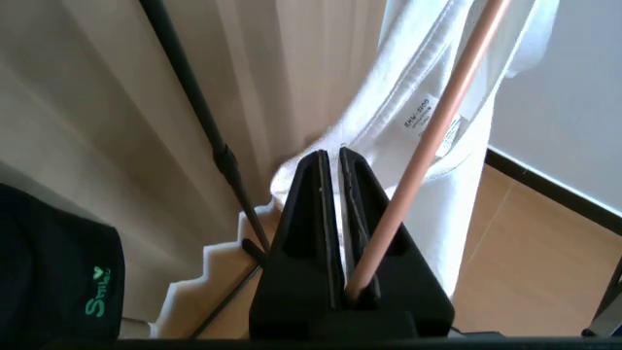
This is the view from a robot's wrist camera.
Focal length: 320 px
Estimate the camera's range to the surface at (513, 153).
=> 1.302m
Estimate how far the surface at (75, 302) lies from the surface at (581, 262) in the physical scene.
=> 1.567m
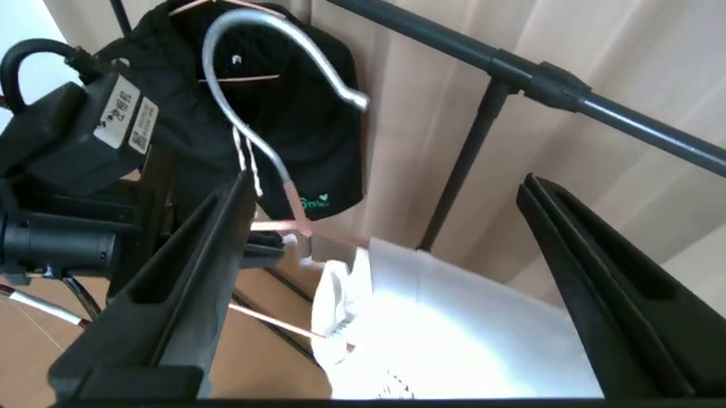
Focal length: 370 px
Estimate the camera's range to the surface at (126, 221).
=> 0.273m
Estimate how far the surface at (35, 362) lies from the surface at (75, 230) in the physical scene.
=> 1.161m
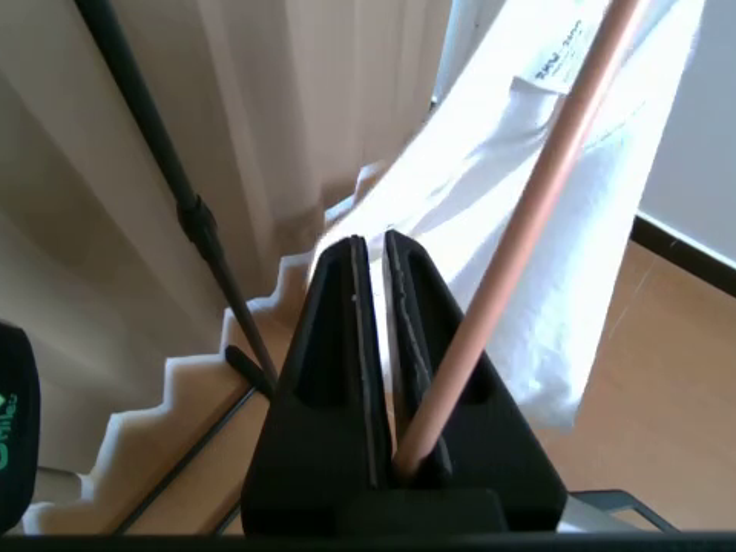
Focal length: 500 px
Estimate the camera's range to the surface at (210, 448).
=> 1.148m
Estimate how far the surface at (175, 517) lies from the surface at (210, 448) in the physical scene.
=> 0.162m
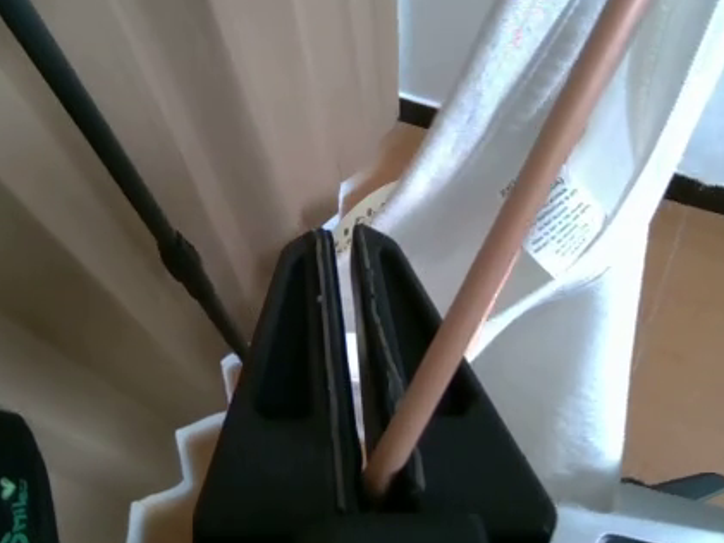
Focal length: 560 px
Estimate the camera's range to the surface at (664, 265).
=> 1.364m
Estimate how far the surface at (36, 499) lies from the surface at (637, 457) in the physical scene.
=> 1.054m
